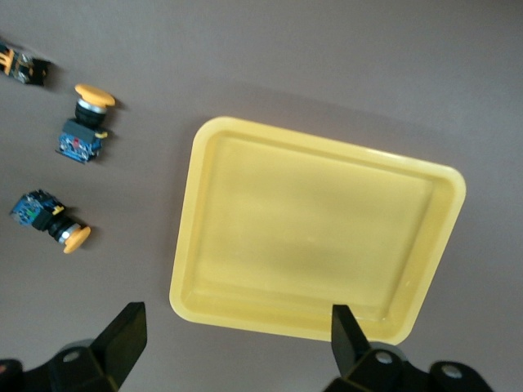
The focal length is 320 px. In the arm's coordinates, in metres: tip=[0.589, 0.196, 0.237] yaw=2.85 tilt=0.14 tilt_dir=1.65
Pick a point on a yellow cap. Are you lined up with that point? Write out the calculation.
Yellow cap: at (96, 97)
Spot straight below the gripper: (242, 197)
Gap right in the image ≈ -0.148 m
Gap up in the image ≈ 0.122 m
Image right, in the arm's axes = (cos(yaw), sin(yaw)) = (cos(2.85), sin(2.85)) = (-0.958, 0.287)
Image up, in the arm's axes = (-sin(yaw), cos(yaw)) = (-0.287, -0.958)
Move = gap right × image right + gap up × image up = -0.148 × (-0.958, 0.287) + 0.122 × (-0.287, -0.958) = (0.107, -0.159) m
New position = tip + move = (0.589, 0.196) + (0.107, -0.159) = (0.696, 0.037) m
Distance to move = √(0.107² + (-0.159)²) = 0.192 m
Lined up (within 0.02 m)? 0.192 ≥ 0.02, so no
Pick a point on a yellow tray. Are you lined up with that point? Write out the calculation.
Yellow tray: at (300, 224)
Spot straight below the gripper: (242, 197)
Gap right in the image ≈ 0.074 m
Gap up in the image ≈ -0.037 m
Image right, in the arm's axes = (cos(yaw), sin(yaw)) = (cos(2.85), sin(2.85)) = (-0.958, 0.287)
Image up, in the arm's axes = (-sin(yaw), cos(yaw)) = (-0.287, -0.958)
Move = gap right × image right + gap up × image up = 0.074 × (-0.958, 0.287) + (-0.037) × (-0.287, -0.958) = (-0.060, 0.057) m
New position = tip + move = (0.589, 0.196) + (-0.060, 0.057) = (0.529, 0.253) m
Distance to move = √((-0.060)² + 0.057²) = 0.083 m
Lined up (within 0.02 m)? 0.083 ≥ 0.02, so no
